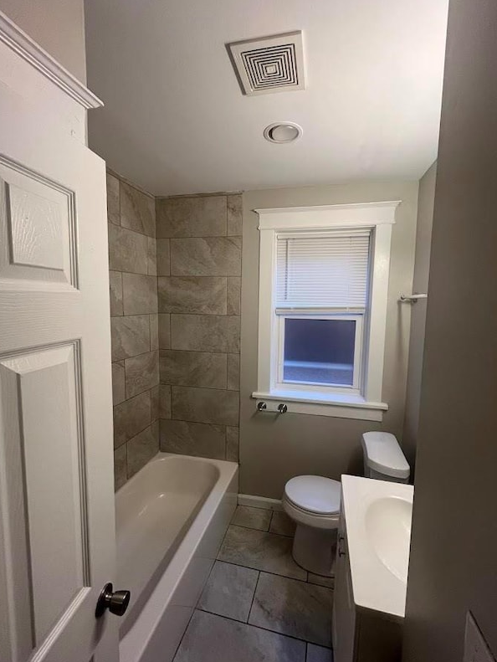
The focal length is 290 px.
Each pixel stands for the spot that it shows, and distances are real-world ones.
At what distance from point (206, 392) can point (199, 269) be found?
0.97 metres

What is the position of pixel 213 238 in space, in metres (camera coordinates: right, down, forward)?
(-0.26, -0.70, 2.20)

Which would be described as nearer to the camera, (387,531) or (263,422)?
(387,531)

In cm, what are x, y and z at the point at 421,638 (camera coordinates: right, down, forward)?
(36, 64, 61)

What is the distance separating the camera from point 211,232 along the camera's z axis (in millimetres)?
2199

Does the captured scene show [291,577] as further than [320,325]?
No

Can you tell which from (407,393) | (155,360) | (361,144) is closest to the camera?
(361,144)

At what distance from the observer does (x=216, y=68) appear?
1026 millimetres

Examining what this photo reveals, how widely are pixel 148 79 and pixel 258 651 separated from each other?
2487 millimetres

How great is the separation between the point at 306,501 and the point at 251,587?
56cm

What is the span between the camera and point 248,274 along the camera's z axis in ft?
7.13

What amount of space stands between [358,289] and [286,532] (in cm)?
181

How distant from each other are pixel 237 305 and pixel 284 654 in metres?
1.91

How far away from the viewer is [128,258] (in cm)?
200

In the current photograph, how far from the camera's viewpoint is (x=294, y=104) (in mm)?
1197

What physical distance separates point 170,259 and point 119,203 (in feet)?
1.71

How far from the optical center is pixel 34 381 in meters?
0.54

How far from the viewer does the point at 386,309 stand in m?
1.97

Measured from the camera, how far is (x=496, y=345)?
0.38 meters

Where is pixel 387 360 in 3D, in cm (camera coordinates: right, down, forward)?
(98, 20, 201)

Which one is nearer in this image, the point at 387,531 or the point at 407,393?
the point at 387,531

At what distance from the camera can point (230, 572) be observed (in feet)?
5.84

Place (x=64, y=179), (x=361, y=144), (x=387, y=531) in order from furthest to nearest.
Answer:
1. (x=361, y=144)
2. (x=387, y=531)
3. (x=64, y=179)
